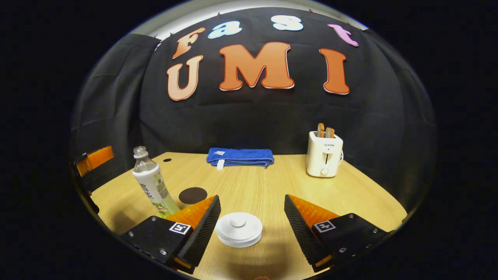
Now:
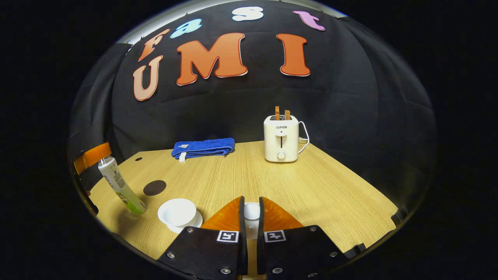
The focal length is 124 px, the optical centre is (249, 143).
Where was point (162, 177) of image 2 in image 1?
[201, 184]
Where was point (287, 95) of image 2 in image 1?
[327, 112]
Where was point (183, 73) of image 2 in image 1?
[227, 78]
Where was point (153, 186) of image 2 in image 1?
[190, 193]
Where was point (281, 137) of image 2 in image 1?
[327, 155]
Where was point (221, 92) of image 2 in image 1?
[266, 102]
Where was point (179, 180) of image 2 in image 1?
[222, 189]
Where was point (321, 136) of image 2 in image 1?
[353, 153]
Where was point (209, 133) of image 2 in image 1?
[248, 142]
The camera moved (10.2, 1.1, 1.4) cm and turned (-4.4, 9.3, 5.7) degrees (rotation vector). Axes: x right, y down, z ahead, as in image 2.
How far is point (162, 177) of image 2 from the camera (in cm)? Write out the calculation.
Same point in image 1: (201, 184)
Lens distortion: too large to triangulate
Estimated depth ≈ 36.9 cm
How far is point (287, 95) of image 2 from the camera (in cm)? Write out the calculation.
Same point in image 1: (327, 112)
Lens distortion: too large to triangulate
Estimated depth ≈ 55.2 cm
